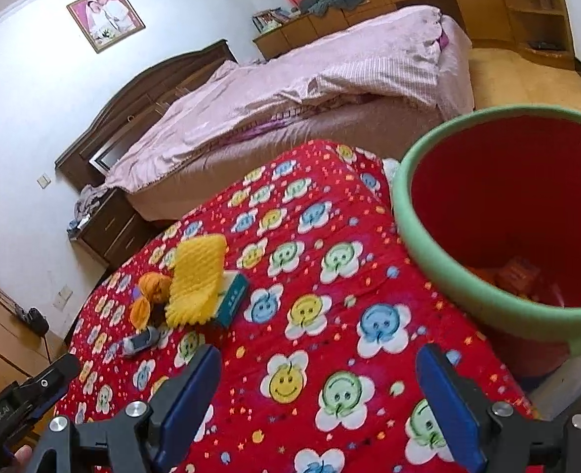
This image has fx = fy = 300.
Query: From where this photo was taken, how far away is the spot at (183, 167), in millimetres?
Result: 1313 millimetres
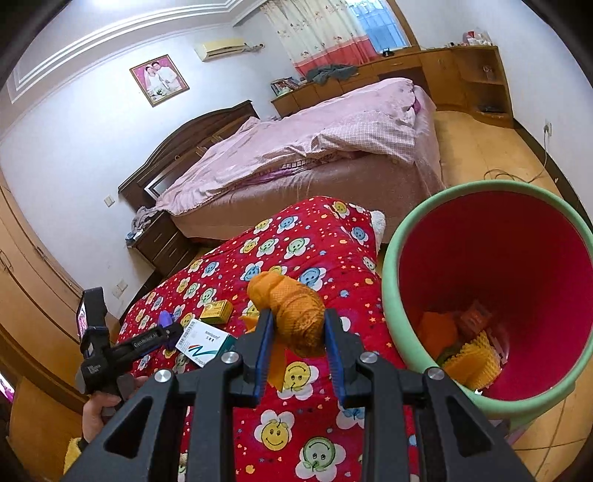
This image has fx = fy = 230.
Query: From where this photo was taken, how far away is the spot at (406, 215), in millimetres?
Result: 674 millimetres
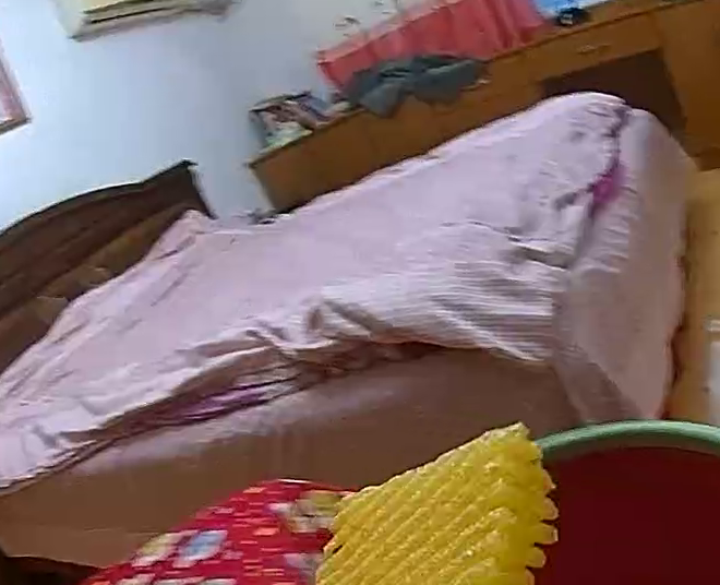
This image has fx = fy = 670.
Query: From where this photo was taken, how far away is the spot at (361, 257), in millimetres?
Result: 1351 millimetres
